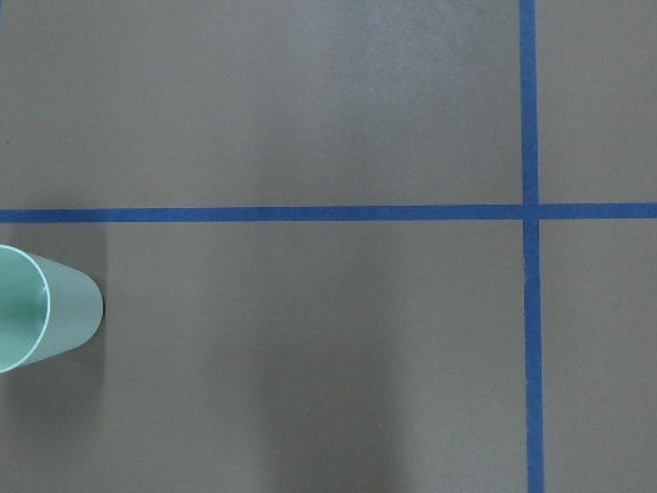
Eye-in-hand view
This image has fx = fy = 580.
The real-world distance between point column 354, row 473 and point column 143, row 200 is approximately 0.241 metres.
Point column 398, row 395 has a depth from the camera of 0.385 metres.
The vector from point column 398, row 395 to point column 80, row 383 has a length of 0.227 metres.
The z-distance from the camera to point column 354, row 473 is 0.385 metres.
From the lens, point column 607, row 212 is about 0.378 metres away.
The distance separating point column 597, row 371 and point column 607, row 212 is roughly 0.102 metres.
Seen from the camera, point column 80, row 383 lies at a depth of 0.413 metres.
